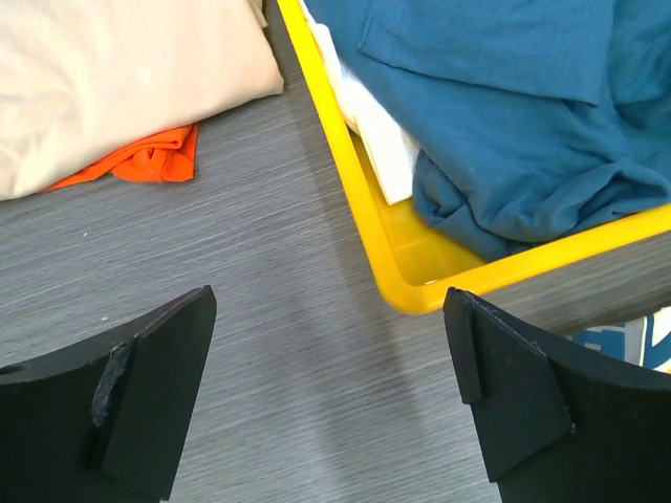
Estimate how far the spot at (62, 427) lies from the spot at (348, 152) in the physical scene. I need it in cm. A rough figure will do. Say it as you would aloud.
seventeen centimetres

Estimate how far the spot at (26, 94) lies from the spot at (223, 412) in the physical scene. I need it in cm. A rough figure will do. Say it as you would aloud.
twenty-five centimetres

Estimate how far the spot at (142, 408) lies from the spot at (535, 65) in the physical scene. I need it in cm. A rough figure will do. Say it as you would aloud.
twenty-three centimetres

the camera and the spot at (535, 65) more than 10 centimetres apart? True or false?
true

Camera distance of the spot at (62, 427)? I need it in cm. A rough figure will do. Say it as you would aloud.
seven centimetres

